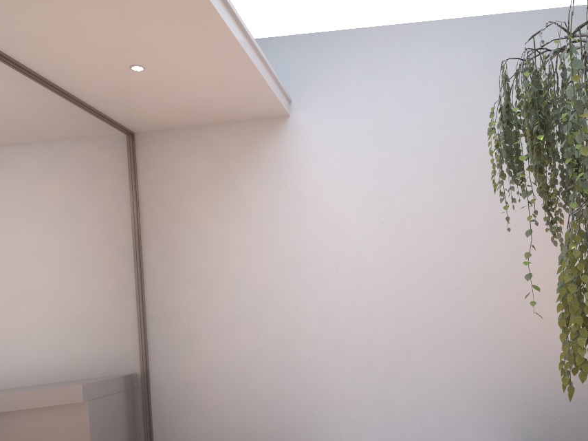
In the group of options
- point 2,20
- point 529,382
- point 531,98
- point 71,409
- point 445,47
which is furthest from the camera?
point 445,47

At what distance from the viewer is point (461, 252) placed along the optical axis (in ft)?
13.0

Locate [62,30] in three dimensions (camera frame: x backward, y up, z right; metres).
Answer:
(-3.16, 0.88, -1.06)

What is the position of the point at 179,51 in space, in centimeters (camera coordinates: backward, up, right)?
(-339, 88, -59)

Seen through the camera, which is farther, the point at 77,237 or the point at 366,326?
the point at 366,326

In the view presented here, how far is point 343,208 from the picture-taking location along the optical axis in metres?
4.20

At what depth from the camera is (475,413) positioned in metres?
3.77

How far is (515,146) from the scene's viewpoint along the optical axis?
219cm

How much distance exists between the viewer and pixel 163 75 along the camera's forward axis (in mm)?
3670

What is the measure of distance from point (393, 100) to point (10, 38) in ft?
7.36

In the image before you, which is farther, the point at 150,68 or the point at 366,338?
the point at 366,338

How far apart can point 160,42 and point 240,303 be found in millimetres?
1798

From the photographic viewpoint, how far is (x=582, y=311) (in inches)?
48.2

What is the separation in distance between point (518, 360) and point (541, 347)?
0.63 feet

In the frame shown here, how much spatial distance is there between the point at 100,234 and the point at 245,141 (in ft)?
3.72

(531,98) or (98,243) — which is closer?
(531,98)

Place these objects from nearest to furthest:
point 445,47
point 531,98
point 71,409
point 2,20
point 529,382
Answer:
point 531,98, point 2,20, point 71,409, point 529,382, point 445,47

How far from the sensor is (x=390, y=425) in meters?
3.89

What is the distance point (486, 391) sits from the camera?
12.4 ft

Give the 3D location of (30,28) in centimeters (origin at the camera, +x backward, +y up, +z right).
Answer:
(-314, 87, -119)

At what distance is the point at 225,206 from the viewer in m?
4.39

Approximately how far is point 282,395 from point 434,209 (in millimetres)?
1667

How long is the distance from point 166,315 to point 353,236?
4.59 ft
